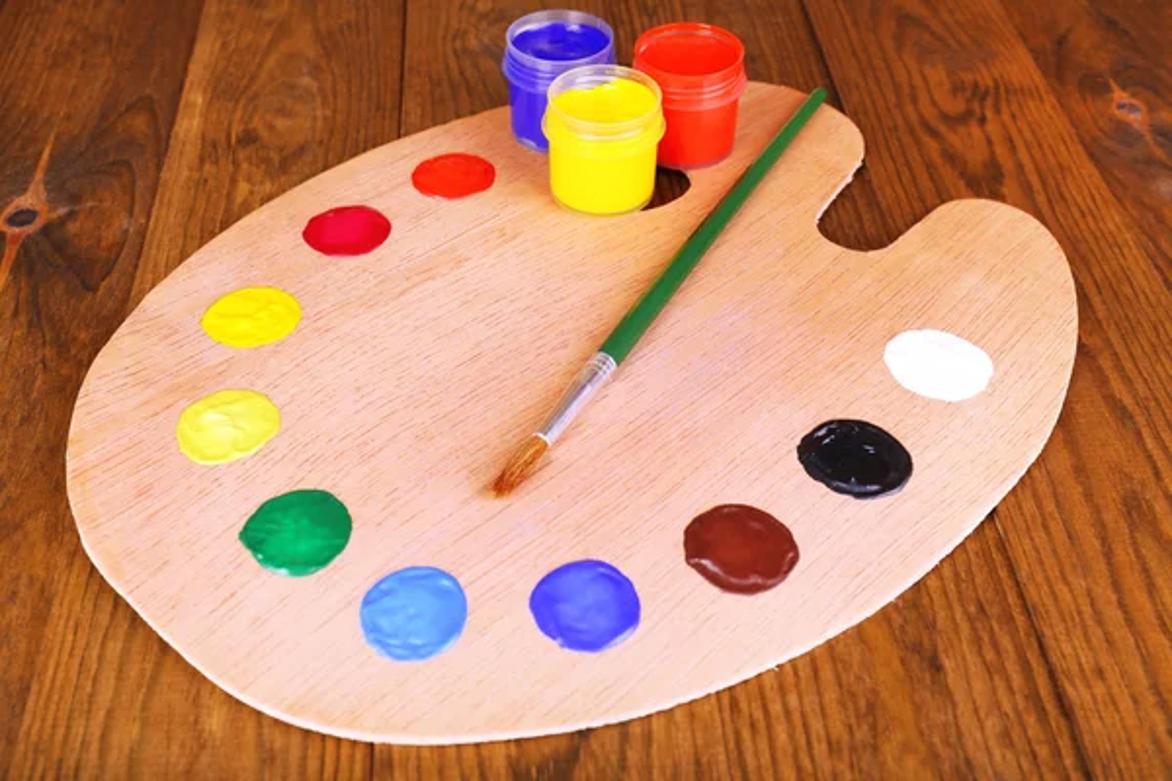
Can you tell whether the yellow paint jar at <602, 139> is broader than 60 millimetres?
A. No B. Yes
A
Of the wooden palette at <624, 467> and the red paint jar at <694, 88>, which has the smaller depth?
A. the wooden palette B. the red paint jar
A
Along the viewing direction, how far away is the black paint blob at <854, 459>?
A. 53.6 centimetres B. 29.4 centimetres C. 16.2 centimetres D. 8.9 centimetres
A
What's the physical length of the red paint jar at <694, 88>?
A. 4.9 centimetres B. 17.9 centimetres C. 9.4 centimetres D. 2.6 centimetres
A
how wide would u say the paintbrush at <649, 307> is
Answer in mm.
7 millimetres
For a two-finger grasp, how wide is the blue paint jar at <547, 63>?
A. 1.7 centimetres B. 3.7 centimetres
B
